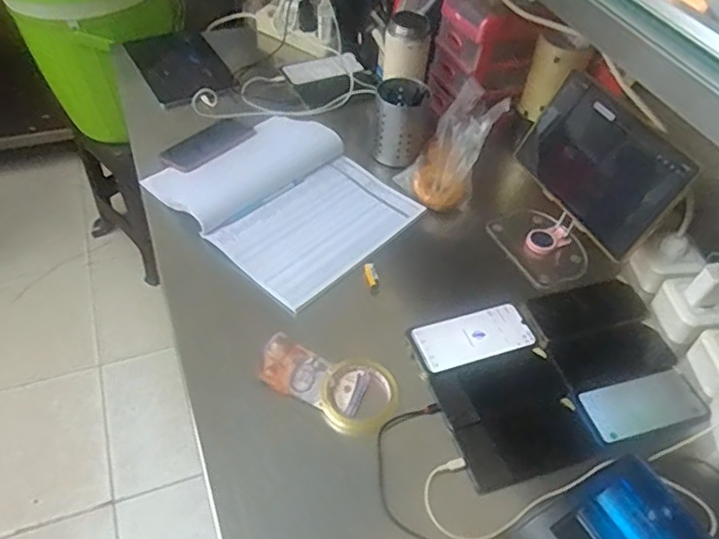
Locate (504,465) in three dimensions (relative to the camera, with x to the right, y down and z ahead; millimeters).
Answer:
(171, 231, 694)

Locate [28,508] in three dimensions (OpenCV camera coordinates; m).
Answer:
(-0.746, 0.538, 1.336)

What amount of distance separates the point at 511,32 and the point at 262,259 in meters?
0.59

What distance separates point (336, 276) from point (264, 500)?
0.33 m

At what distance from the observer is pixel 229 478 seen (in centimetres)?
67.5

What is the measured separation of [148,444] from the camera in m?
1.44

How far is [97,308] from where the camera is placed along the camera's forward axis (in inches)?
64.91

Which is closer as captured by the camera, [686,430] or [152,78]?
[686,430]

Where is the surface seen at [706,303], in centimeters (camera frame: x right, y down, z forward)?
(47.4, 4.6, 80.0)

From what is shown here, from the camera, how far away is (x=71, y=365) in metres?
1.56

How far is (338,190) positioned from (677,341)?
1.832 ft

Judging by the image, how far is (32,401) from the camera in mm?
1495

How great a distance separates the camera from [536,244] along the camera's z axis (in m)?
0.95

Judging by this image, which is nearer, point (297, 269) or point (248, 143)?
point (297, 269)

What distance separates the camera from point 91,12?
120.1 centimetres

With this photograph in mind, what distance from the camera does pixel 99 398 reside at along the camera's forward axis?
152.8 cm

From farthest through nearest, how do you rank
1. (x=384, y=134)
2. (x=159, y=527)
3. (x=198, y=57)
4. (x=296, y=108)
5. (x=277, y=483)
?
(x=198, y=57) > (x=159, y=527) > (x=296, y=108) > (x=384, y=134) > (x=277, y=483)

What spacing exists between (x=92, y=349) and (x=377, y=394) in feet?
3.72

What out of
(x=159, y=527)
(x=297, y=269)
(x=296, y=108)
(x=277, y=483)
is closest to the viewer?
(x=277, y=483)

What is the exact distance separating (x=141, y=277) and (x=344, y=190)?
0.98 m

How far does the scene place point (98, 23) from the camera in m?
1.24

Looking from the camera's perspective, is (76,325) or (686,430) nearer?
(686,430)

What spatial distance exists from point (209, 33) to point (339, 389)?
1092 mm
